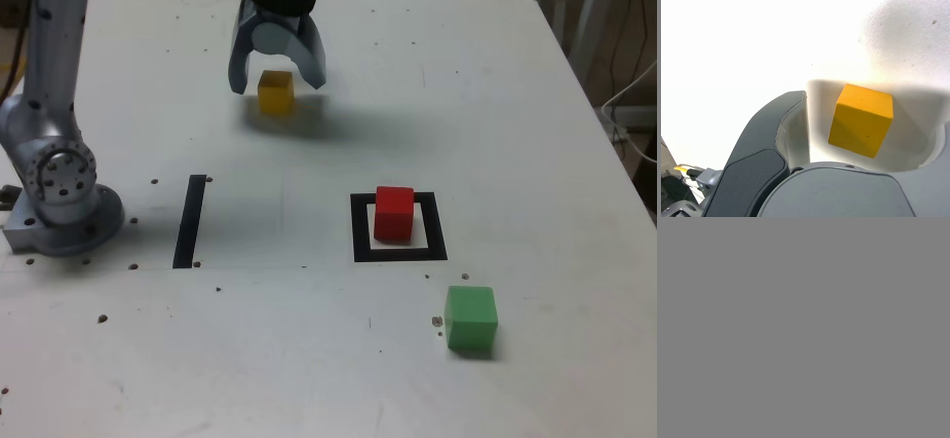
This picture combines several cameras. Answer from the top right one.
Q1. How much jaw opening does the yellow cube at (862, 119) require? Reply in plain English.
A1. Just about 39 mm.

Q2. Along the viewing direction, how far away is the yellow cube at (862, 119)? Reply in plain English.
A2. 127 mm or so.

